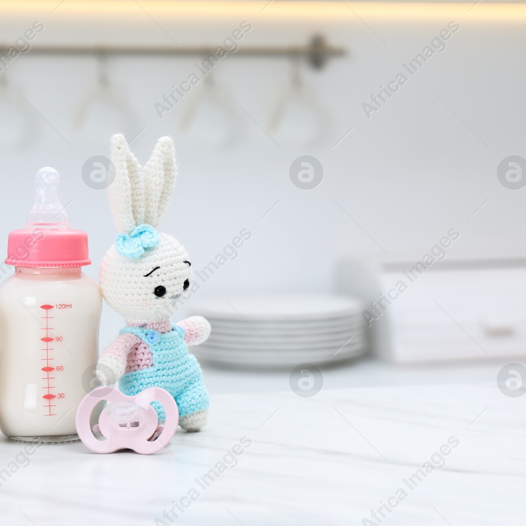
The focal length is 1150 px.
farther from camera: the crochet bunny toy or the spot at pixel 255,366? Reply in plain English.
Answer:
Of the pair the crochet bunny toy and the spot at pixel 255,366, the one farther out is the spot at pixel 255,366.
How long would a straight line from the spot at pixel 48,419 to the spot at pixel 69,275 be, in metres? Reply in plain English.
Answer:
The distance separating the spot at pixel 48,419 and the spot at pixel 69,275 is roughly 0.08 m.
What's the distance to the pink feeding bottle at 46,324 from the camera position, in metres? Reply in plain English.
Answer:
The range from the camera to the pink feeding bottle at 46,324 is 0.60 m.
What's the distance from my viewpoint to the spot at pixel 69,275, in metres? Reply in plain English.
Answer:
The estimated depth of the spot at pixel 69,275 from the camera is 0.61 m.
